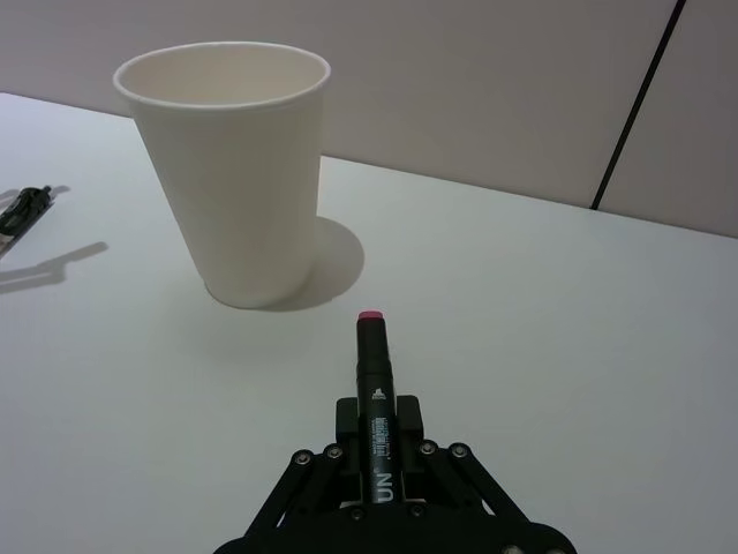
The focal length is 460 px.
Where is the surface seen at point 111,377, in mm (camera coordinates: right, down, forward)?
(-131, 52, 233)

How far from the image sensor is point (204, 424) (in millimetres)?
216

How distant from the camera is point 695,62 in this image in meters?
0.266

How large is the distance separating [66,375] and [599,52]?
1.173 ft

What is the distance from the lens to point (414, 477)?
0.463 ft

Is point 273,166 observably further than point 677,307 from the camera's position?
No

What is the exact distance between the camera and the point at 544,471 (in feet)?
0.698

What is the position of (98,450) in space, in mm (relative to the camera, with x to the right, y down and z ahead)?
(-121, 79, 204)

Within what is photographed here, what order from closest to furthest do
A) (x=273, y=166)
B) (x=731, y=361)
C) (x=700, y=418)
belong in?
1. (x=273, y=166)
2. (x=700, y=418)
3. (x=731, y=361)

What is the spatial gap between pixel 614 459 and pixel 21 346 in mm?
313

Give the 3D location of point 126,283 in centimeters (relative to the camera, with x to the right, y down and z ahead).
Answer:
(-15.0, 0.4, 28.2)

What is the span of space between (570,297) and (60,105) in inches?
19.77

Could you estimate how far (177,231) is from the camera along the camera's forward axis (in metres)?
0.320

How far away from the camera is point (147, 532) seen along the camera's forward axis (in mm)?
180

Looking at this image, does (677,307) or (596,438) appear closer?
(596,438)

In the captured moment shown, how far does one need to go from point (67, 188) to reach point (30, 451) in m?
0.224

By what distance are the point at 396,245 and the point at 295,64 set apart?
0.134 m

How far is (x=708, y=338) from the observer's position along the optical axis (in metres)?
0.274

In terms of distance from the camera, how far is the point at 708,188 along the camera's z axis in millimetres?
311

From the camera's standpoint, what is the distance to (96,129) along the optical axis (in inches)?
16.52

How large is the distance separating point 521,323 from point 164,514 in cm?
21.1

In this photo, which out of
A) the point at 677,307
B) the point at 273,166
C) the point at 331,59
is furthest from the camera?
the point at 331,59
